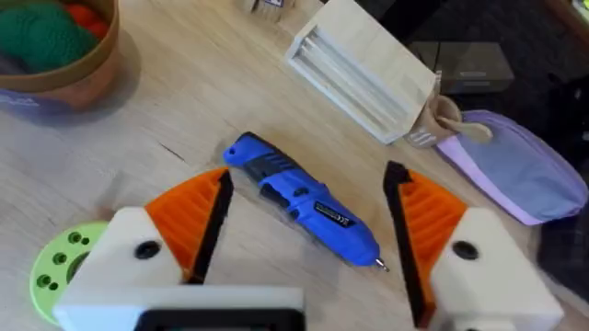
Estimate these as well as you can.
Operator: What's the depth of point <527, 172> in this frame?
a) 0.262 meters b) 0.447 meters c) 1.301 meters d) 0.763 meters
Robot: b
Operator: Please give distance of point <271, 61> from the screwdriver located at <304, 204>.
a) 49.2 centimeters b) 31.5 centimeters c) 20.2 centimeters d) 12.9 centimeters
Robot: c
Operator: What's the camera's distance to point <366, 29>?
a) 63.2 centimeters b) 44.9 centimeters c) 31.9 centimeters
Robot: b
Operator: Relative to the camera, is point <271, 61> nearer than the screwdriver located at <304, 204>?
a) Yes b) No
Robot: b
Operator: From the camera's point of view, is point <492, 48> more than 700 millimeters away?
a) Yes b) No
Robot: a
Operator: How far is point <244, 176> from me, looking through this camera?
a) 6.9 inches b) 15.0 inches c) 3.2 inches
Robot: b
